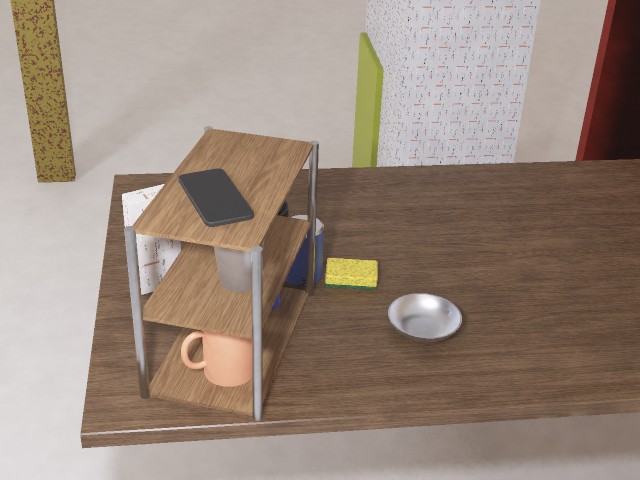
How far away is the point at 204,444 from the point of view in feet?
7.24

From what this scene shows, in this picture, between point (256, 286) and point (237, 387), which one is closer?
point (256, 286)

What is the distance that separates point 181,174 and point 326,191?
0.62m

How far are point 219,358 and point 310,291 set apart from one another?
0.29m

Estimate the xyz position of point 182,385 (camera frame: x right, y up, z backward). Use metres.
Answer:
(-0.211, -0.223, -1.410)

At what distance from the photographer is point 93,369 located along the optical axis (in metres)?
1.44

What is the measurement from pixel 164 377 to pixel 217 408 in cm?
10.7

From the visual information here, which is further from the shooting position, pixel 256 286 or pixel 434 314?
pixel 434 314

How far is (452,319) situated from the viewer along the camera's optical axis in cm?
155.7

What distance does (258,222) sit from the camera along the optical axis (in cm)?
126.0

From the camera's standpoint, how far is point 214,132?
4.883ft

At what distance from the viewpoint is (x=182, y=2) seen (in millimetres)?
4922

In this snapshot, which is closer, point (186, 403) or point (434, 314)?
point (186, 403)

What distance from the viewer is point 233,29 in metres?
4.60

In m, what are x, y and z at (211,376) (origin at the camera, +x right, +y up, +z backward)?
(-0.167, -0.210, -1.412)

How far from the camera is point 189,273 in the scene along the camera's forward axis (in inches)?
55.40

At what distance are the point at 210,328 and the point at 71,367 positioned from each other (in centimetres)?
125.2
